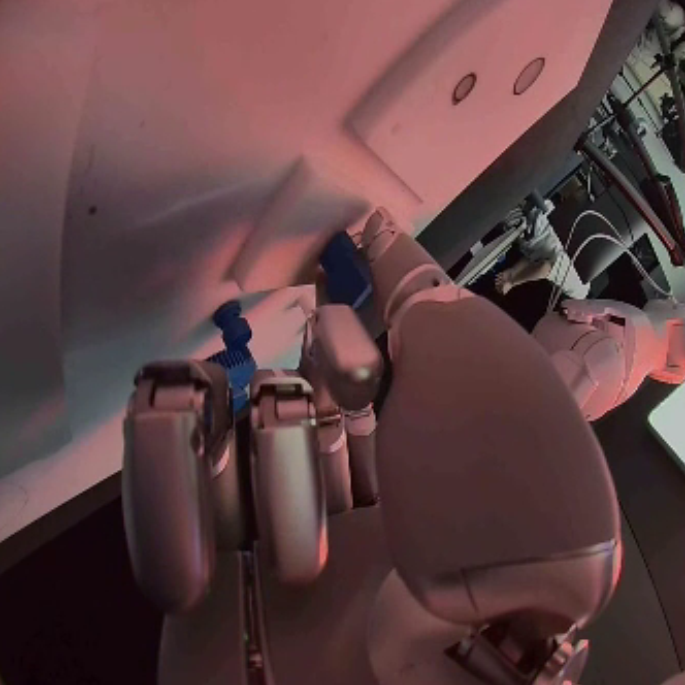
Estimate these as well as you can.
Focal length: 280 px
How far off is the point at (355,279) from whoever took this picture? 4.7 in
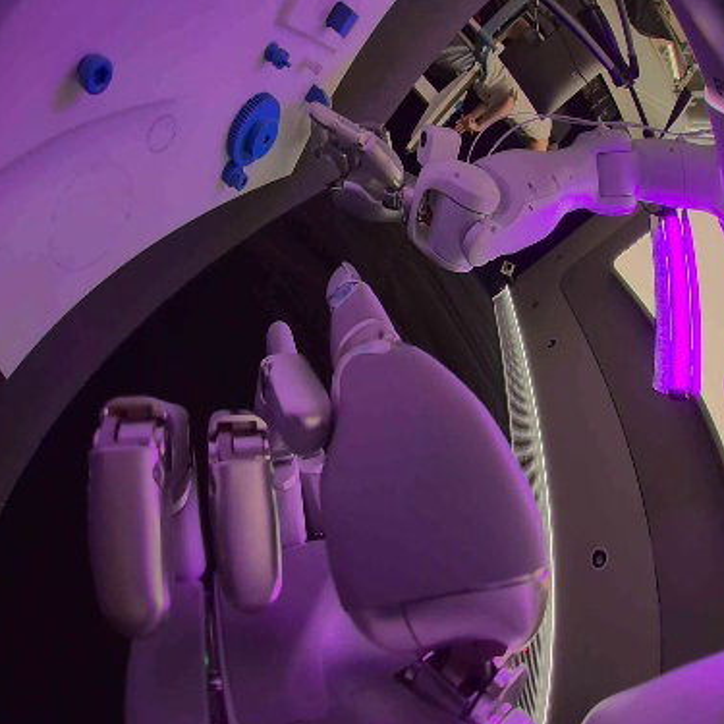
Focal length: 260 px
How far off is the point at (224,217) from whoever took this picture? 11.6 in
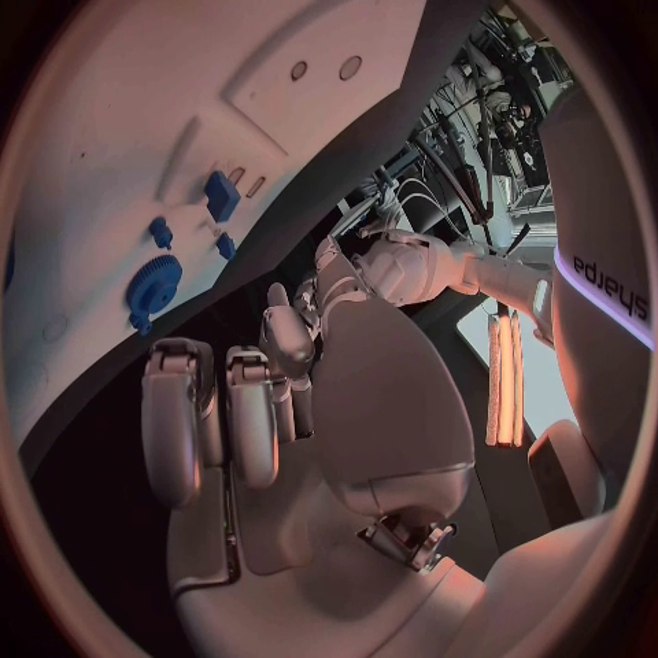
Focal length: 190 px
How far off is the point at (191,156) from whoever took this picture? 2.9 in
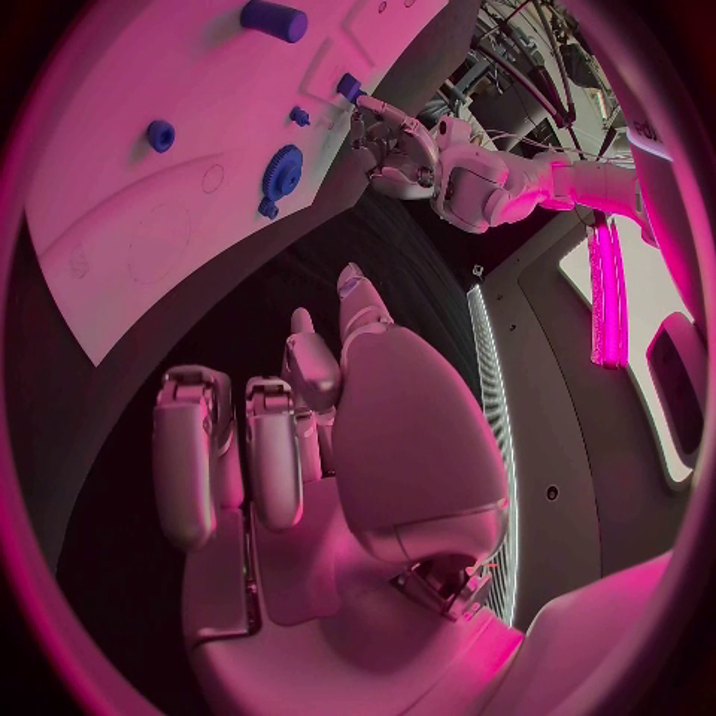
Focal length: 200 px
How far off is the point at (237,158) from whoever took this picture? 5.1 in
